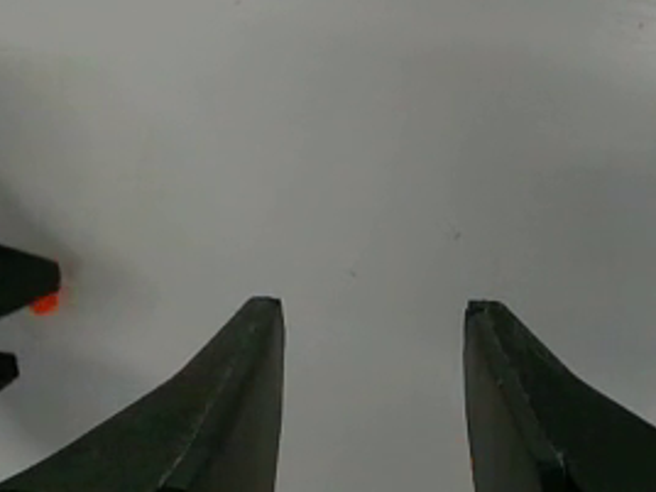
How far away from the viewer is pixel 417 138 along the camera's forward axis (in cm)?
31.7

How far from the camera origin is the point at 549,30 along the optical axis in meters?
0.289

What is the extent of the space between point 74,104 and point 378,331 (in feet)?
0.489

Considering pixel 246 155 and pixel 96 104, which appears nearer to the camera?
pixel 246 155

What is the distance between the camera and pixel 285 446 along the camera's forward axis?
370 mm

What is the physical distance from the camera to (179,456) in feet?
0.292

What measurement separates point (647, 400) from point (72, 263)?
0.229 m

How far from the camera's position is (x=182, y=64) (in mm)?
352

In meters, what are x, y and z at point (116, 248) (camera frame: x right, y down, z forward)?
(-0.083, 0.001, 0.385)

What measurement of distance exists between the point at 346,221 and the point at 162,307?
0.089 metres

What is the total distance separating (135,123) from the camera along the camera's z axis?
1.206 ft

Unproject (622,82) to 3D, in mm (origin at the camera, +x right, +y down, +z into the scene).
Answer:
(89, -49, 283)

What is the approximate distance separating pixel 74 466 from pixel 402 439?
26.8cm

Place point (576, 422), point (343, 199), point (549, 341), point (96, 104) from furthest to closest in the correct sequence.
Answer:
point (96, 104) > point (343, 199) > point (549, 341) > point (576, 422)

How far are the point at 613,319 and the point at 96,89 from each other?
0.210 m

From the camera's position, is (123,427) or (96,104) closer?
(123,427)

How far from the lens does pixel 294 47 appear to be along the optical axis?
33.0 cm

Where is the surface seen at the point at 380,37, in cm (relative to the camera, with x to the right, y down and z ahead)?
(1.7, -6.9, 31.5)

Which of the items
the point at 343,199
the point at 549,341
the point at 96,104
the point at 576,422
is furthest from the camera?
the point at 96,104

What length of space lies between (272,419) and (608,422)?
2.25 inches

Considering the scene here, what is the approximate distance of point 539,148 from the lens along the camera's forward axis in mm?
299

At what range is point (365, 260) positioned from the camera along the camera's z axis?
33.7 cm
